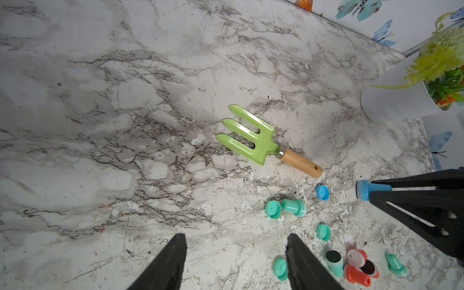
Operator: Is the target, the green garden fork near x=266, y=147, left or right of where the fingers are?
Robot: right
Operator: Determine the axial distance between the fingertips and the wooden handle near x=292, y=158. Round it.
Robot: around 17 cm
Operator: How far should the end effector advance along its axis to be level with the green garden fork near x=266, y=147? Round it.
Robot: around 18 cm
Operator: Looking at the image, how far left or right of the fingertips is the wooden handle near x=292, y=158? Round it.
Robot: 10 cm right
